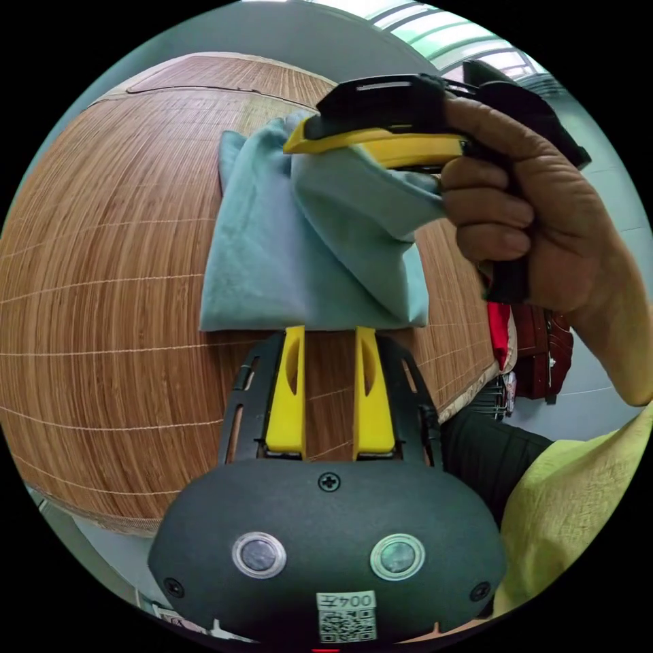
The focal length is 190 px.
> Between the surface at (x=175, y=336) and the surface at (x=337, y=441), how far is it? A rough figure will do.
198 millimetres
> When you look at this picture and think about how far things are from the camera, which would you say is nearer, the surface at (x=464, y=380) or the surface at (x=330, y=434)?
The surface at (x=330, y=434)
> Okay, the surface at (x=463, y=322) versus the surface at (x=337, y=441): which one's closer to the camera?
The surface at (x=337, y=441)
> If you stretched a string from the surface at (x=330, y=434) straight to the surface at (x=464, y=380), how long would it be? A rough figure will do.
429 millimetres
> i need the depth for the surface at (x=299, y=222)
A rough figure will do.
173 millimetres
